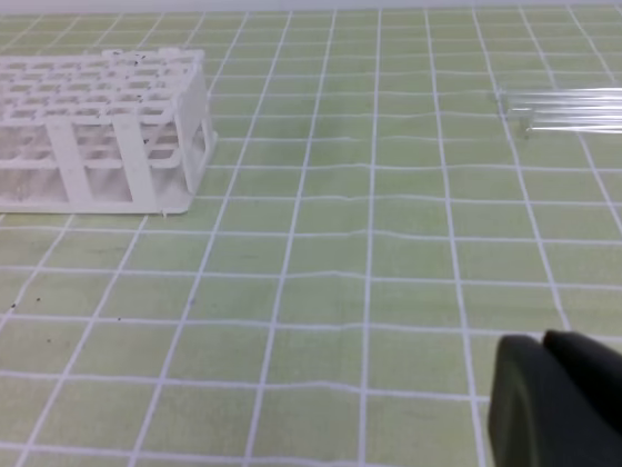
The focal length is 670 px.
For this image, determine the depth of the surface at (x=600, y=205). (Unit: millimetres) Digits only. 421
Which sits in front relative to the camera, the surface at (x=563, y=77) or the surface at (x=108, y=261)? surface at (x=108, y=261)
What's the camera's distance to the surface at (x=92, y=267), in millimetres? Digits only. 387
what is distance of the surface at (x=565, y=198) to the camera
(Unit: millimetres) Digits only. 428
The surface at (x=57, y=447) or the surface at (x=534, y=169), farther from camera? surface at (x=534, y=169)
